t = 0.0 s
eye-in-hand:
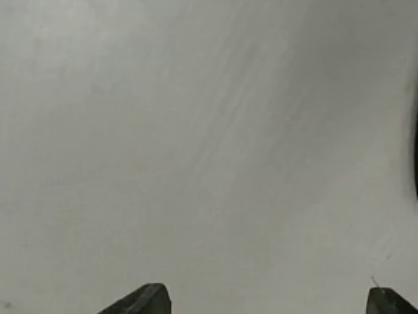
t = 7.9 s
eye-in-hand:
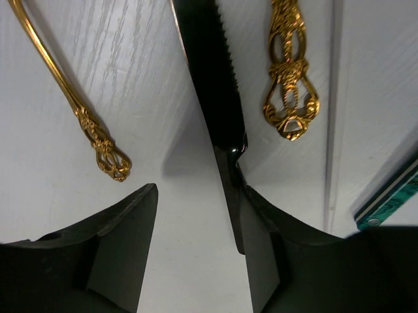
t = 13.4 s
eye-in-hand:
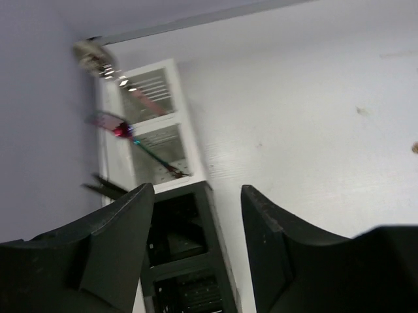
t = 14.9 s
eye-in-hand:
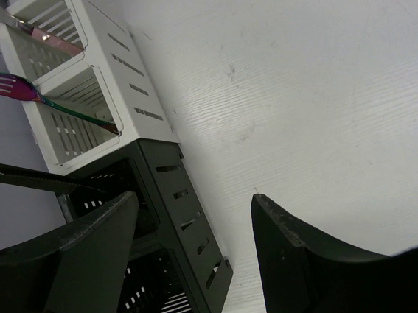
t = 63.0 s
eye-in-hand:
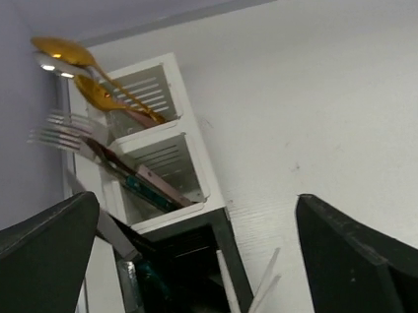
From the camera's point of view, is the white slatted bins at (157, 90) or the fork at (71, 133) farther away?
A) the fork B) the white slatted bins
B)
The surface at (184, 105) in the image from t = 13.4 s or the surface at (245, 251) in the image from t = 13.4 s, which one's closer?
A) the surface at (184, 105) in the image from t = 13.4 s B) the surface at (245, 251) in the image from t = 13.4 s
A)
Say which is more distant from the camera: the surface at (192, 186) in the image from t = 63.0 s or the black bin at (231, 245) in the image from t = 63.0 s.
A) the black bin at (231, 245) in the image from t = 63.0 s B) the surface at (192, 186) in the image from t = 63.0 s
B)
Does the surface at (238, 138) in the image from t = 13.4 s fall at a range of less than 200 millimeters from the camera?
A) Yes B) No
B)
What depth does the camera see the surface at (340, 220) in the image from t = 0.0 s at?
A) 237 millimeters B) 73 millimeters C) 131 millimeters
A)
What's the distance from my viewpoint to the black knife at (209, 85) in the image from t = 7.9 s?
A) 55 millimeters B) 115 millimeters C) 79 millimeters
B)
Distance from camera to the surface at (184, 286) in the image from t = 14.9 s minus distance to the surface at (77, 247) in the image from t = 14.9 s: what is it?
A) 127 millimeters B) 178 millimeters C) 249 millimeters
B)
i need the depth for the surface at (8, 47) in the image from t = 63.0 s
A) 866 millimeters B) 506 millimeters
B)
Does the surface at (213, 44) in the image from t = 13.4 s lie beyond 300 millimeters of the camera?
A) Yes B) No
A)
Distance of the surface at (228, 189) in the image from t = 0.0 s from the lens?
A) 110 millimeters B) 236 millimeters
B)
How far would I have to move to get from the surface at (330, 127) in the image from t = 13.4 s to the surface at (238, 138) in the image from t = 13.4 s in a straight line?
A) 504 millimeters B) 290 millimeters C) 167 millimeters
C)
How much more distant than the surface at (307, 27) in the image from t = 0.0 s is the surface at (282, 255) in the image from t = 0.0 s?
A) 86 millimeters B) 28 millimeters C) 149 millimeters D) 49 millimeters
D)
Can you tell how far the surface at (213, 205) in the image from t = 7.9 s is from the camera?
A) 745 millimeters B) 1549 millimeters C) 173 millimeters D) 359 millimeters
C)
